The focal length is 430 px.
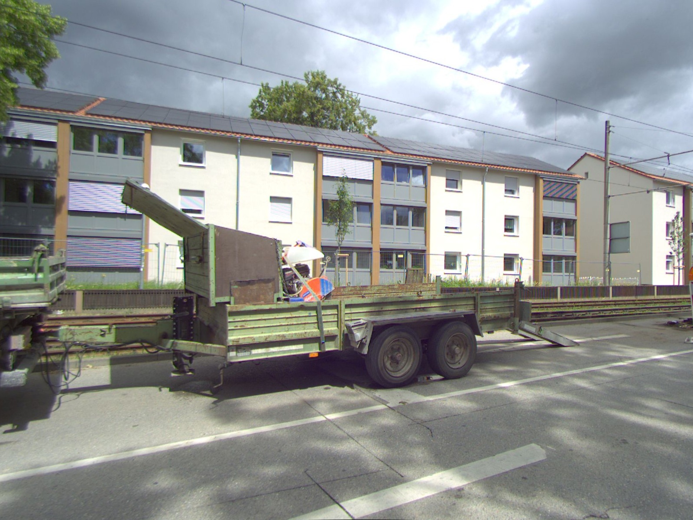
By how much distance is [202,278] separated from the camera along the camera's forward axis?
4.59 meters

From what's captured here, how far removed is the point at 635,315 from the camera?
1222 centimetres

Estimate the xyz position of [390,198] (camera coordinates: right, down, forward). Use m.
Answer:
(2.67, -3.59, 25.95)

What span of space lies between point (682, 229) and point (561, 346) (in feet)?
119

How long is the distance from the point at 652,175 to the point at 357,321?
37286mm

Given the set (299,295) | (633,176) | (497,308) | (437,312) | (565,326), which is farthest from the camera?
(633,176)

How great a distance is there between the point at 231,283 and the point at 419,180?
78.4ft

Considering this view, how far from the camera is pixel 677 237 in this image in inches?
1186

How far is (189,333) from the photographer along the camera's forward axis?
17.1 feet

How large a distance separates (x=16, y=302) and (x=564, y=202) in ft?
108

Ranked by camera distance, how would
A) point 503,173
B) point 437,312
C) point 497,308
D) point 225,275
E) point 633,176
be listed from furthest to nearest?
point 633,176, point 503,173, point 497,308, point 437,312, point 225,275

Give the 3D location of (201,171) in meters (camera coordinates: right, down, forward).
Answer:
(-7.69, -4.53, 23.06)

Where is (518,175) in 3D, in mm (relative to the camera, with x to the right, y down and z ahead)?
(12159, -5712, 29647)

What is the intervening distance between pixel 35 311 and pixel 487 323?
5.47 meters

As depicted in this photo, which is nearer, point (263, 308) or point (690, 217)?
point (263, 308)

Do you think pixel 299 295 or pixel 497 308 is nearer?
pixel 299 295

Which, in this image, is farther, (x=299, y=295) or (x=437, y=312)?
(x=299, y=295)

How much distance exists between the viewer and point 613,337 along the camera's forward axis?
8618 millimetres

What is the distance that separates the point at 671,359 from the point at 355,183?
20182 millimetres

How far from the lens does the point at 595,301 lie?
18297mm

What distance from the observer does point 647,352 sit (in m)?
7.16

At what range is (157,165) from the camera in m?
22.4

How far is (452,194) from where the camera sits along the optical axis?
27.9 metres
